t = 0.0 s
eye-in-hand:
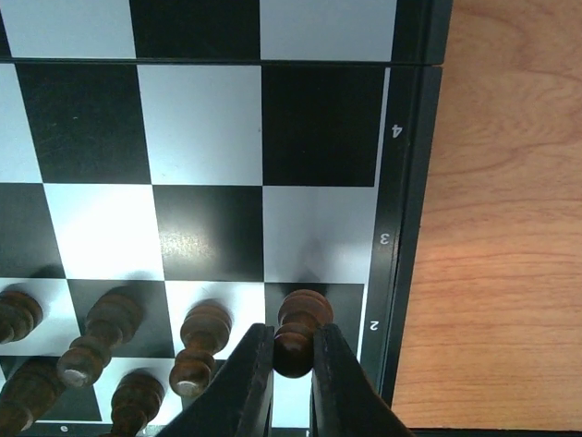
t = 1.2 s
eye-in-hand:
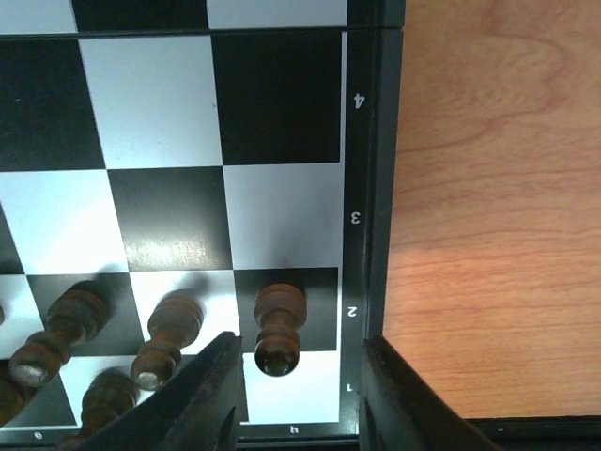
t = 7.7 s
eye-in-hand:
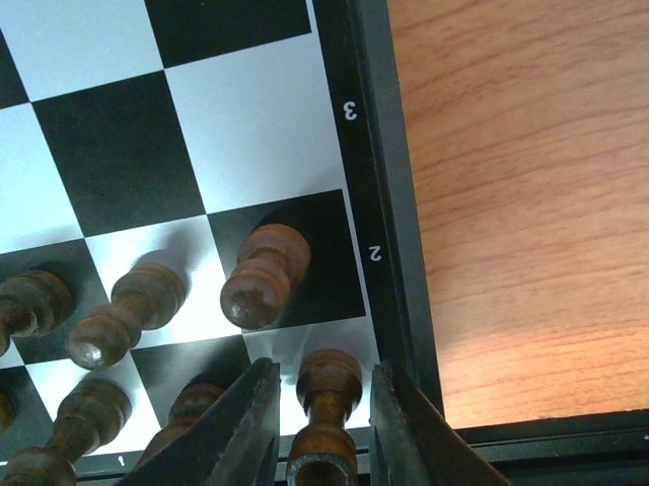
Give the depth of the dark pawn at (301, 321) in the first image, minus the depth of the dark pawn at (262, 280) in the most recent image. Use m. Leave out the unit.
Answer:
0.029
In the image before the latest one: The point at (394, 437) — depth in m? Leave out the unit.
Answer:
0.063
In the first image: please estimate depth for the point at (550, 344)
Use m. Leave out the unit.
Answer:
0.141
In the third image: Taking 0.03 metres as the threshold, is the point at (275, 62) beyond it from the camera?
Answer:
Yes
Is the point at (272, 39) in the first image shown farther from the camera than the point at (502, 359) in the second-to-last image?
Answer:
No
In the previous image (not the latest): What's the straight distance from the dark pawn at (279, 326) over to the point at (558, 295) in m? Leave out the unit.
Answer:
0.106
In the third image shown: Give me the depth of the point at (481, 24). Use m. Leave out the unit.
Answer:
0.089
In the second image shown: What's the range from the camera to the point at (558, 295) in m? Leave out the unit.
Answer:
0.133
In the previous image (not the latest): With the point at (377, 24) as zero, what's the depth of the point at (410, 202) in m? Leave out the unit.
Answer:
0.033
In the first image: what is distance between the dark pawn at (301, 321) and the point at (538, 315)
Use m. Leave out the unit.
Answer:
0.099
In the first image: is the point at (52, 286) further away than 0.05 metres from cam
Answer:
Yes
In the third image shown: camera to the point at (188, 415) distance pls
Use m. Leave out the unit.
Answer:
0.097
